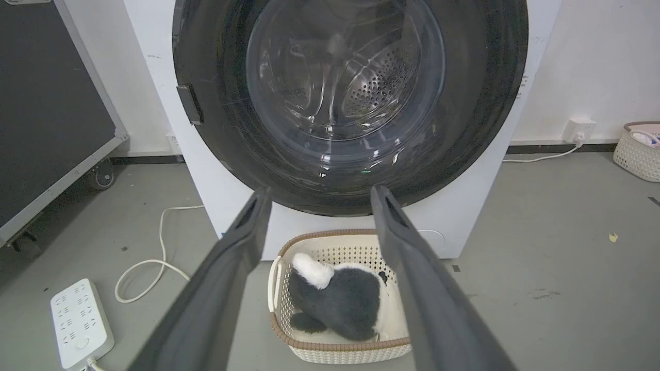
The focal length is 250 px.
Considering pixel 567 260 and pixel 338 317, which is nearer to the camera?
pixel 338 317

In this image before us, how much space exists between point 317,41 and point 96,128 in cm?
102.2

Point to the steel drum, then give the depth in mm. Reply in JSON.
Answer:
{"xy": [381, 87], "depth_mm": 431}

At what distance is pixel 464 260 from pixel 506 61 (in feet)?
1.741

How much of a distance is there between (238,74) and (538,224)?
3.009ft

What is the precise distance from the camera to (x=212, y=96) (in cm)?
38.4

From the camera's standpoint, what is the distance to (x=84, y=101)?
0.874 meters

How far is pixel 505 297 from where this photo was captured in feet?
1.924

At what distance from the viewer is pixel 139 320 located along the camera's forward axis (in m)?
0.585

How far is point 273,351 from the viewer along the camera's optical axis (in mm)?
519

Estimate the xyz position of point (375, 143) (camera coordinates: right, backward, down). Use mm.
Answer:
(89, -475, -69)

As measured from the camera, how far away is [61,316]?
572 mm

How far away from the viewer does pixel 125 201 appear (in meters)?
0.961

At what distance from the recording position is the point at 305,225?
0.577 meters

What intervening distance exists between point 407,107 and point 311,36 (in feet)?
0.655

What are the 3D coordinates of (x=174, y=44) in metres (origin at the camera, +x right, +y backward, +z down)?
(-0.202, -0.322, -0.179)

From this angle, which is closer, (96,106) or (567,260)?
(567,260)

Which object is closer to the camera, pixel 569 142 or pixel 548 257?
pixel 548 257
